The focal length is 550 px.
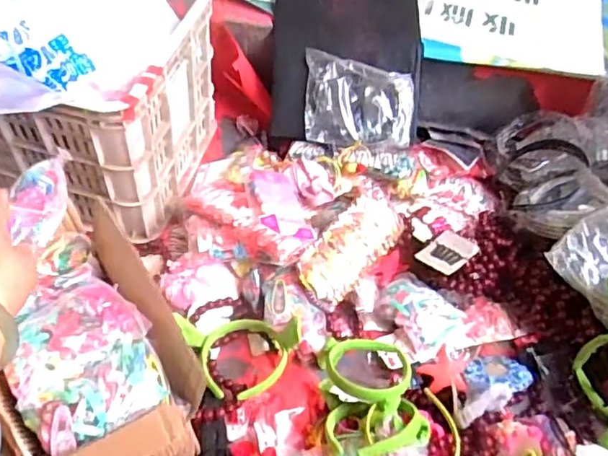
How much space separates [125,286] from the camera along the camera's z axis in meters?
0.621

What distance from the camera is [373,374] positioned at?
837 mm

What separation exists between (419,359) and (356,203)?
0.278m

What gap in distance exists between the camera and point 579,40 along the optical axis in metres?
1.142

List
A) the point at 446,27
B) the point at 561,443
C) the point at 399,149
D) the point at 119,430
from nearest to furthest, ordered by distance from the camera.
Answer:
1. the point at 119,430
2. the point at 561,443
3. the point at 399,149
4. the point at 446,27

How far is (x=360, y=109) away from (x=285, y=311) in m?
0.421

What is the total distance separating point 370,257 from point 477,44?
51.0 centimetres

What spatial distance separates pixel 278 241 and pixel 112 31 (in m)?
0.382

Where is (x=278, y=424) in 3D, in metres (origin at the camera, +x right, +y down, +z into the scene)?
(-0.036, 0.272, 0.766)

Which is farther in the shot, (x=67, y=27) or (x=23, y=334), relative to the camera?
(x=67, y=27)

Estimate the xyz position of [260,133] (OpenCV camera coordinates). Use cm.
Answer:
(-9.0, -19.4, 114.0)

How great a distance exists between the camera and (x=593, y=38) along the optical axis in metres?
1.143

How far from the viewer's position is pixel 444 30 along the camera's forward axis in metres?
1.126

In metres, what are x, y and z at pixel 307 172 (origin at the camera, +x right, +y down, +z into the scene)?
(0.006, -0.096, 0.950)

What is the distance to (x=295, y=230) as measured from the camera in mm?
836

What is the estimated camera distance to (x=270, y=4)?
108.2cm

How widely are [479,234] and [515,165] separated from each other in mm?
168

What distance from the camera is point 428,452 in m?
0.692

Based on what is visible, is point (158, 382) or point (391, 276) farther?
point (391, 276)

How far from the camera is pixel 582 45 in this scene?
1.131 meters

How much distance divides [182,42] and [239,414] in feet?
1.822

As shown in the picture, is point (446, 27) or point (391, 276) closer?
point (391, 276)

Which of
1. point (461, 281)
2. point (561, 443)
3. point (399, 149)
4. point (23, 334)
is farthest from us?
point (399, 149)
